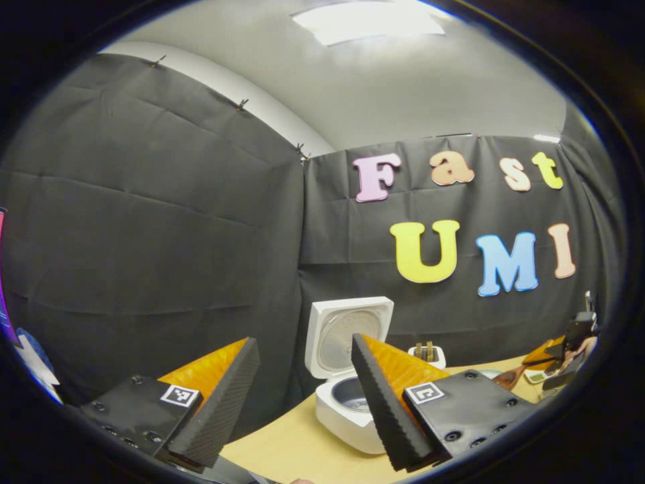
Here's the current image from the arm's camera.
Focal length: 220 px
What's the distance to the spot at [258, 154] from the camera position (meters)? Number only. 1.129
From where the camera stands, is the spot at [451, 208] or the spot at [190, 287] closer? spot at [190, 287]
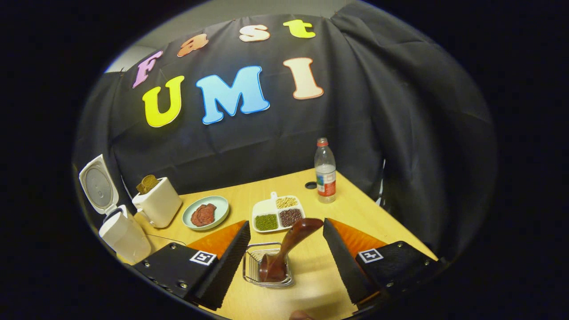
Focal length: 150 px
What's the distance to the spot at [290, 211] from the camera position (meters)? Number only. 0.413
From where the camera stands, is the spot at [262, 197] or the spot at [305, 206] closer? spot at [305, 206]
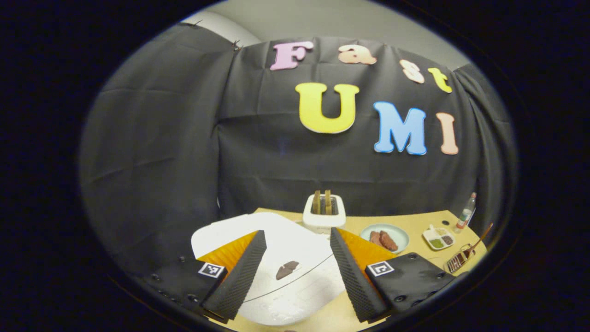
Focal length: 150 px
What's the distance to the wooden table at pixel [415, 221] from the camera position (meters)? Number only. 0.518
From where the camera stands, is the spot at [375, 71] or the pale plate at pixel [401, 233] closer? pale plate at pixel [401, 233]
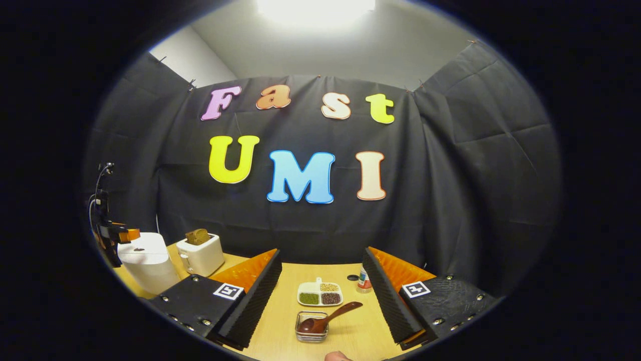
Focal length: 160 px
What's the distance to the bottle at pixel [363, 281] from the camera position (meters)? Number only. 0.456
From where the camera stands, is the spot at [332, 199] or the spot at [298, 273] closer? spot at [298, 273]
